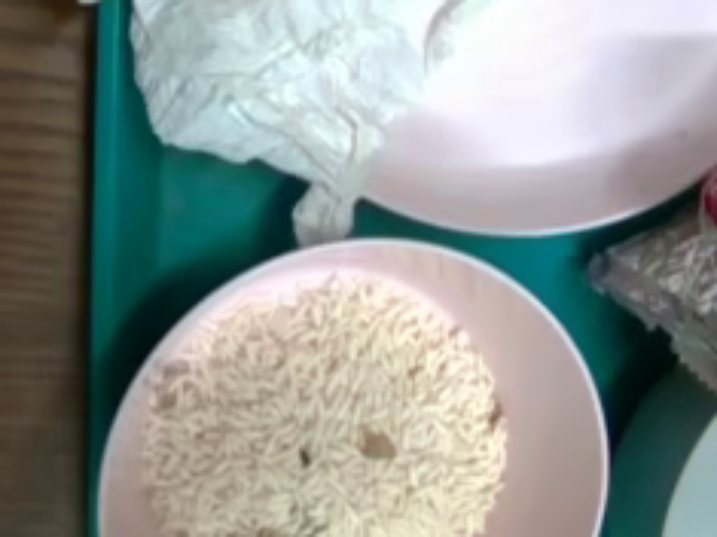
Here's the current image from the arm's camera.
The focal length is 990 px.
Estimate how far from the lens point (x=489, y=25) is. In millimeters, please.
259 mm
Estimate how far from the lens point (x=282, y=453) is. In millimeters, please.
249 mm
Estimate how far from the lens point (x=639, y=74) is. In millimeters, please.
272 mm
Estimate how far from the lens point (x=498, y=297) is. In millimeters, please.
235 mm
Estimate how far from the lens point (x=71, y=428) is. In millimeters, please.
251 mm
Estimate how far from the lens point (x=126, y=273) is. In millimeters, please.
241 mm
